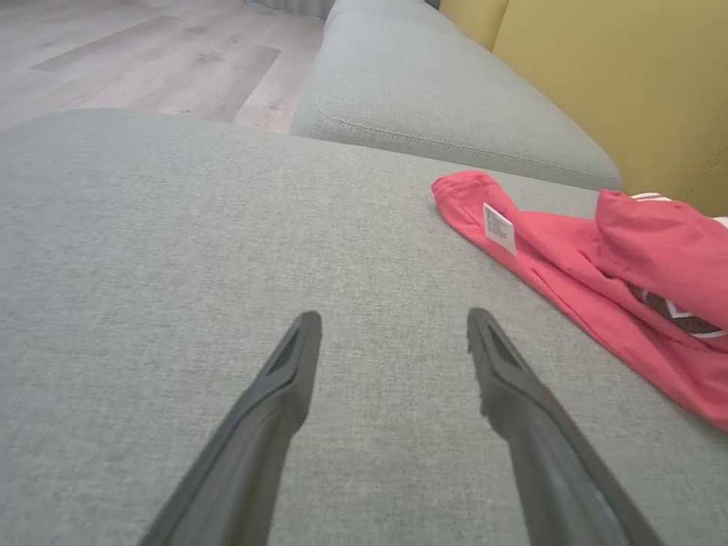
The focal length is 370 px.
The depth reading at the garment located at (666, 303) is 18.6 centimeters.
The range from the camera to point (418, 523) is 12.6 centimeters.
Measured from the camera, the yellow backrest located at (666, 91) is 58.6 centimeters away.
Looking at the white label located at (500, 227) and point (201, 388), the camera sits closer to point (201, 388).
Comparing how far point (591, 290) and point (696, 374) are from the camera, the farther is point (591, 290).
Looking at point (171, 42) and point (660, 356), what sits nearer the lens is point (660, 356).
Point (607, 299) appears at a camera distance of 20.8 centimeters.
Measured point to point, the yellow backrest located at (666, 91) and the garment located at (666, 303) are 62.2 centimeters apart.
